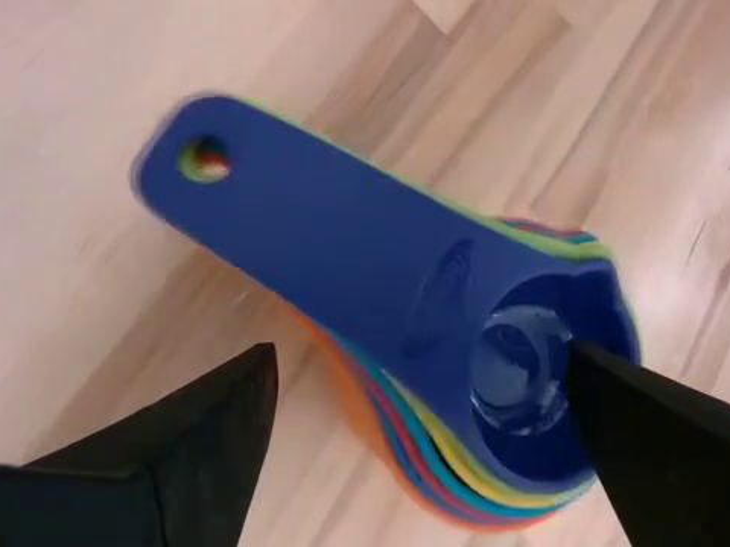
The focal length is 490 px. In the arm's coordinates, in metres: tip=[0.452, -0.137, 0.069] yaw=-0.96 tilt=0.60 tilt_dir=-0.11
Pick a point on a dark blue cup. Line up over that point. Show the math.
Dark blue cup: pixel (400, 289)
Spot straight below the gripper: (428, 360)
Error right in the image ≈ -0.009 m
Error up in the image ≈ 0.016 m
Image right, in the arm's axes = (cos(yaw), sin(yaw)) = (cos(-0.96), sin(-0.96)) = (0.574, -0.819)
Image up, in the arm's axes = (-sin(yaw), cos(yaw)) = (0.819, 0.574)
Move = error right × image right + error up × image up = -0.009 × (0.574, -0.819) + 0.016 × (0.819, 0.574) = (0.008, 0.017) m
New position = tip + move = (0.452, -0.137) + (0.008, 0.017) = (0.460, -0.120) m
Distance to move = √(0.008² + 0.017²) = 0.019 m
Lined up before moving (within 0.02 m)? 0.019 < 0.02, so yes
